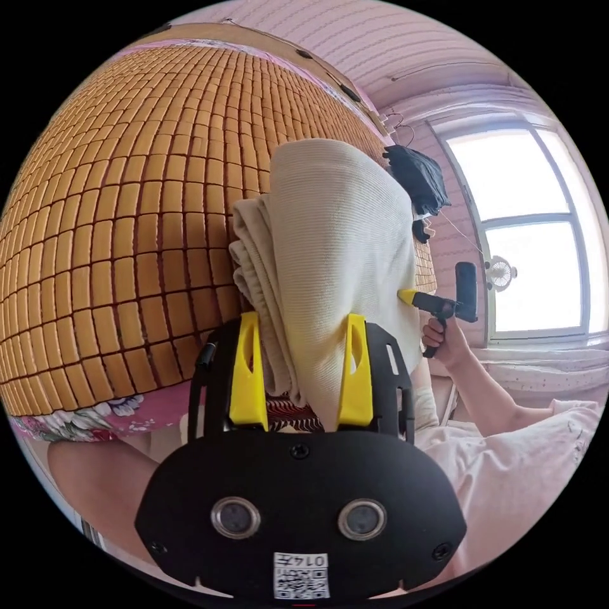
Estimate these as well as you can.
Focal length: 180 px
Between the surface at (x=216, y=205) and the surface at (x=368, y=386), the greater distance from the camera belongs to the surface at (x=216, y=205).
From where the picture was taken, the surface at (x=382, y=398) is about 0.066 m away.
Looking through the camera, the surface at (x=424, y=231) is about 0.660 m away.
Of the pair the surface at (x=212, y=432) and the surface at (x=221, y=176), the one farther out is the surface at (x=221, y=176).
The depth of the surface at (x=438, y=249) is 1.289 m.
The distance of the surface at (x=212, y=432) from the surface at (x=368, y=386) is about 0.067 m.
